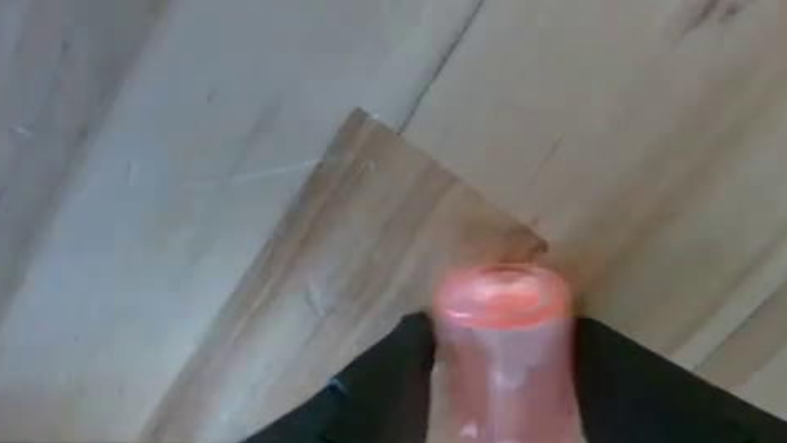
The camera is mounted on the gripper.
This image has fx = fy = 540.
Query: How far sideways, vertically and forward or back is the red-orange bottle seen at (499, 380) from the tool tip in centimeters?
Result: Left by 0.3 centimetres, down by 0.0 centimetres, back by 1.3 centimetres
